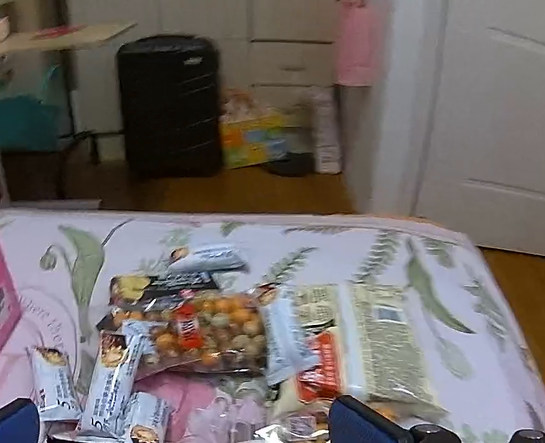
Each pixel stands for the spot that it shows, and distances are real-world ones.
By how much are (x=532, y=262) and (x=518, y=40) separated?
76.6 cm

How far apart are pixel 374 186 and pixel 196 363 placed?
3.838ft

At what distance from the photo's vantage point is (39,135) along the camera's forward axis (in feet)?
5.260

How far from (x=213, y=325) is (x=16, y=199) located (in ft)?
4.569

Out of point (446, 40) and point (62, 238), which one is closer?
point (62, 238)

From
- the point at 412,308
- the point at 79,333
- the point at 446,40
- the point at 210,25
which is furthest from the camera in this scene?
the point at 210,25

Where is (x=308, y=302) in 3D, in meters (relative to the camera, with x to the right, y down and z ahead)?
(0.036, 0.078, 0.462)

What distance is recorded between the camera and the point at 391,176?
1.444 meters

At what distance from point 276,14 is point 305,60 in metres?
0.225

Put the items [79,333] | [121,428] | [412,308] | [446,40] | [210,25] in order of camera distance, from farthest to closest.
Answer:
[210,25] > [446,40] > [412,308] > [79,333] > [121,428]

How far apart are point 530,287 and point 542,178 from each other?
0.356m

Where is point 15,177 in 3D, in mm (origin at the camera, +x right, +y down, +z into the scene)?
(-930, -190, 1569)

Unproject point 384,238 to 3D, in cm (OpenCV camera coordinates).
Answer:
(15.6, 2.0, 64.6)

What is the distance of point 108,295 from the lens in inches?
19.76

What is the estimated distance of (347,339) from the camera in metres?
0.407

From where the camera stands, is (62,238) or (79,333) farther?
(62,238)

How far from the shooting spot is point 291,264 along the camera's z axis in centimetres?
57.6

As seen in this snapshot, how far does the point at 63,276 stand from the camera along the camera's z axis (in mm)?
535

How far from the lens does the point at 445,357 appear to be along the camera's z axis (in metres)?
0.448

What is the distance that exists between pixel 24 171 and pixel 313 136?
115.2cm

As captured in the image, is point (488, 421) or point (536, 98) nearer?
point (488, 421)

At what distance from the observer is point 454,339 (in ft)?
1.544

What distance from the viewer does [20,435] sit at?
97 millimetres
